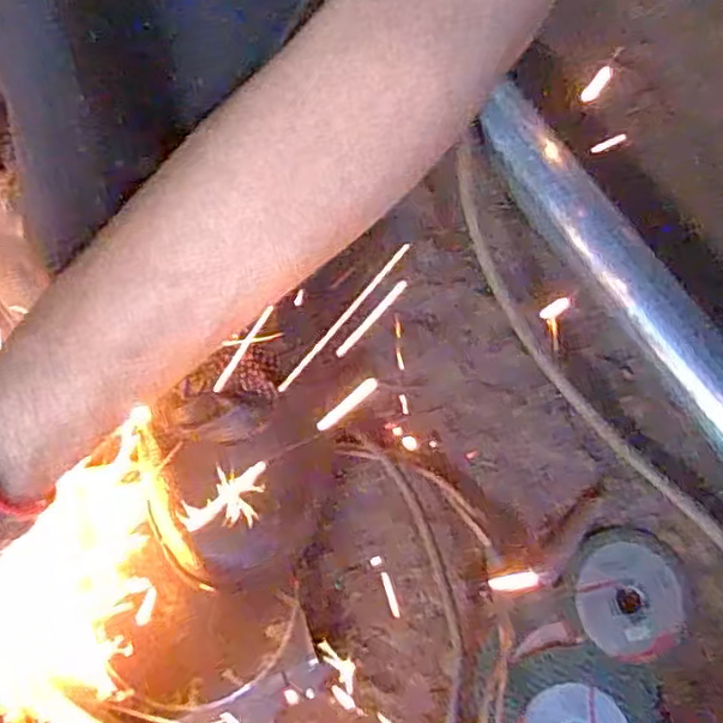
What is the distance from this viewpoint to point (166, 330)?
0.783 ft

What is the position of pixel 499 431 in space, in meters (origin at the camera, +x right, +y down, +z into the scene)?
(0.088, 0.044, 0.492)

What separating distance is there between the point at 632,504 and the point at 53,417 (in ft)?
1.169

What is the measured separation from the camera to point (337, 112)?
213mm

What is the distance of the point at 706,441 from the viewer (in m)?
0.478

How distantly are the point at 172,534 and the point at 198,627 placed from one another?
5.8 cm

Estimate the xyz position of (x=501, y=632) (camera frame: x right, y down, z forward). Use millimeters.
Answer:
(81, 156, 446)

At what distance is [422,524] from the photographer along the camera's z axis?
0.466 metres

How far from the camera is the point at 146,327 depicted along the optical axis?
0.777 ft

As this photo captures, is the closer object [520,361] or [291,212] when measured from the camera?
[291,212]

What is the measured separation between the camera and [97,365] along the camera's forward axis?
0.239 meters

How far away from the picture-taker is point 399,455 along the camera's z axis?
472 mm

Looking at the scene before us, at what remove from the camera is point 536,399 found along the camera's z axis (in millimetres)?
490

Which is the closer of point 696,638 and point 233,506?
point 233,506

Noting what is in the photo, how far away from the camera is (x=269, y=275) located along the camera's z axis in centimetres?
23.4

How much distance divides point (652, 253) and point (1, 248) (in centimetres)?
39.2

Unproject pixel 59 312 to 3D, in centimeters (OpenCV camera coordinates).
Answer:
(-9.4, -1.6, 24.6)

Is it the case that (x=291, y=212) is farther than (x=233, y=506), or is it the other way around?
(x=233, y=506)

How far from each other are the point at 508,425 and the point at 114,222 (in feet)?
1.022

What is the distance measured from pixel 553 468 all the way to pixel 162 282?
32.2cm

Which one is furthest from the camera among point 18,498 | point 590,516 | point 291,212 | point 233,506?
point 590,516

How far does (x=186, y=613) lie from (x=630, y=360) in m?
0.310

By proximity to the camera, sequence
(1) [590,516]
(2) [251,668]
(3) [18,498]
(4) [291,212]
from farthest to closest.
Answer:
1. (1) [590,516]
2. (2) [251,668]
3. (3) [18,498]
4. (4) [291,212]
